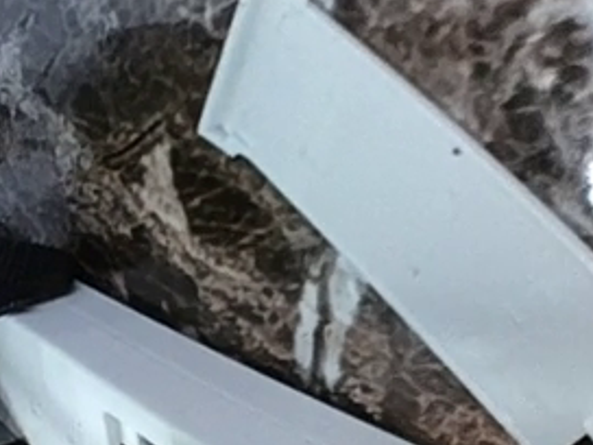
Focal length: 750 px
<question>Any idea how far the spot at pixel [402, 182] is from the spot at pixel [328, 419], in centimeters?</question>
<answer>Looks like 3.7 cm.</answer>
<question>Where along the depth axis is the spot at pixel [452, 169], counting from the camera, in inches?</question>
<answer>The depth is 3.0 in.</answer>
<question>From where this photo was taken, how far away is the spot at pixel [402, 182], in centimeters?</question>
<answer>8.2 cm, roughly.</answer>
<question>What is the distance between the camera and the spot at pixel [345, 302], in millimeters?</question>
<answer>The spot at pixel [345, 302] sits about 97 mm away.</answer>
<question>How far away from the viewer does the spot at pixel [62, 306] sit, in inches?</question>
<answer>Estimated at 5.3 in.</answer>
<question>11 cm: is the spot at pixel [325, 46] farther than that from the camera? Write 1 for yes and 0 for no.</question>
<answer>0</answer>
